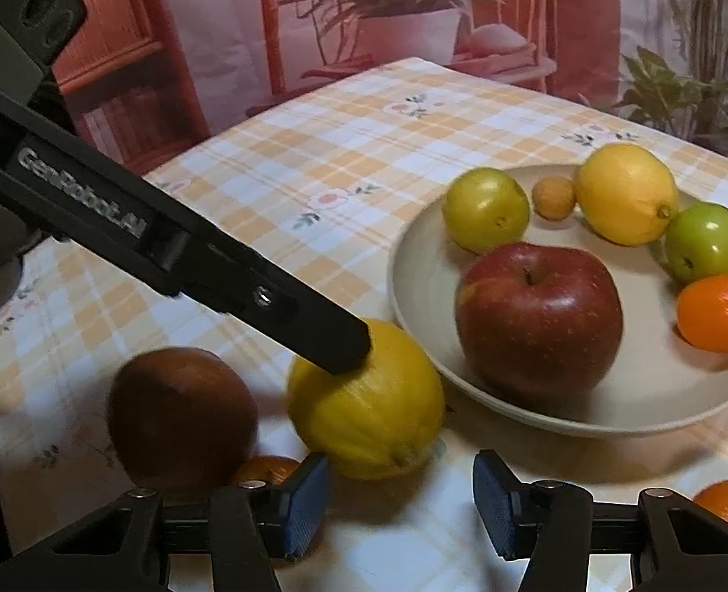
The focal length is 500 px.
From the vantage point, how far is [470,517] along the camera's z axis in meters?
0.17

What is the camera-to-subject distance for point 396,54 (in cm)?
65.4

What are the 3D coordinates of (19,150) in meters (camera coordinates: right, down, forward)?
(-0.074, -0.033, 0.086)

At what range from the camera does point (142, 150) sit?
702mm

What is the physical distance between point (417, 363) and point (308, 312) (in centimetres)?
4.4

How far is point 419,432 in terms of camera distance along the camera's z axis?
156mm

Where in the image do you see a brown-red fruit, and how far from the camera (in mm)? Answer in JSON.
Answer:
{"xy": [181, 418], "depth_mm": 164}

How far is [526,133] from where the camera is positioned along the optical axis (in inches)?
15.46

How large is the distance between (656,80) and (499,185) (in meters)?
0.67

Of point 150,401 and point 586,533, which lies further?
point 150,401

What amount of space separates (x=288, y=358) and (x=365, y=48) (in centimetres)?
55.6

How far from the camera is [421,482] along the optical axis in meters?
0.18

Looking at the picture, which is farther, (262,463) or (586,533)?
(262,463)

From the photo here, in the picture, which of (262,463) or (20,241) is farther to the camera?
(262,463)

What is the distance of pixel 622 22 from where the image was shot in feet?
2.03

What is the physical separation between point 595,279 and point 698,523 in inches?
4.19

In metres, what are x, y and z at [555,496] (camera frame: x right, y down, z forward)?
(0.037, 0.038, 0.087)

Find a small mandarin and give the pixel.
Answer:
(265, 469)

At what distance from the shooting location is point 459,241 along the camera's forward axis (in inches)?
10.30
